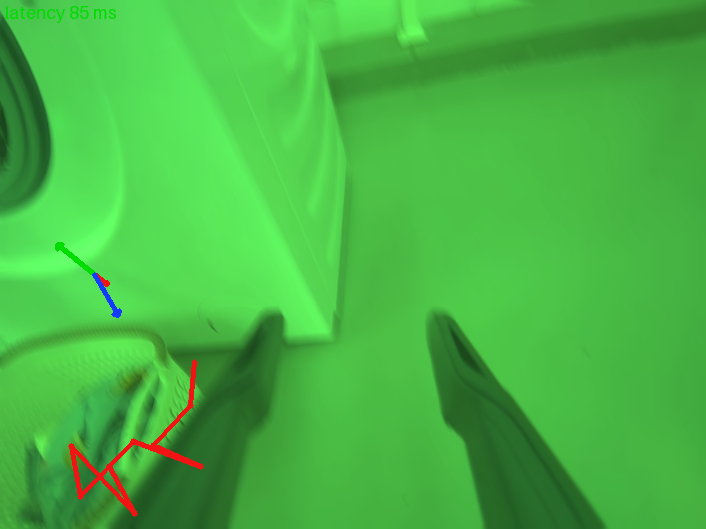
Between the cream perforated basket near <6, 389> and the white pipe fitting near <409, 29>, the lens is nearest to the cream perforated basket.
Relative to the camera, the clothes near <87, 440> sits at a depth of 14.8 inches.
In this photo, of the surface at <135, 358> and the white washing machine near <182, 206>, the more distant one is the surface at <135, 358>.
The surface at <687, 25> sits 31.7 inches from the camera.
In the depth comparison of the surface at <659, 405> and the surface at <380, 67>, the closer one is the surface at <659, 405>.
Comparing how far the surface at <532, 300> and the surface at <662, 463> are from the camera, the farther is the surface at <532, 300>.
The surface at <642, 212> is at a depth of 20.3 inches.
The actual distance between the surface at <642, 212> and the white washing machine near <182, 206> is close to 23.5 inches.
